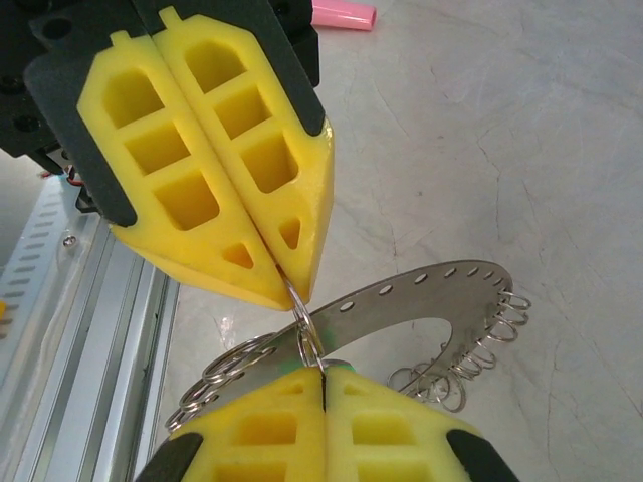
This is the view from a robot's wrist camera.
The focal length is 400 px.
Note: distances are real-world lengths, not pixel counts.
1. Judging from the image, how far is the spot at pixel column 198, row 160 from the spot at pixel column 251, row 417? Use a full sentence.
The distance separating the spot at pixel column 198, row 160 and the spot at pixel column 251, row 417 is roughly 51 millimeters.
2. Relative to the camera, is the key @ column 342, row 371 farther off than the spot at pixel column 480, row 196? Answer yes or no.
No.
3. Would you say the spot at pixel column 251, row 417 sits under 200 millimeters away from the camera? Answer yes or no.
Yes.
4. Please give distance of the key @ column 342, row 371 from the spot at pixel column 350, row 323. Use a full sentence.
Measured point to point, the key @ column 342, row 371 and the spot at pixel column 350, row 323 are 32 millimeters apart.
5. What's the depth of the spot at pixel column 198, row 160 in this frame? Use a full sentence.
The z-distance from the camera to the spot at pixel column 198, row 160 is 81 millimeters.
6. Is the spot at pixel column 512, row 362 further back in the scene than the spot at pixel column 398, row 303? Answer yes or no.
Yes.
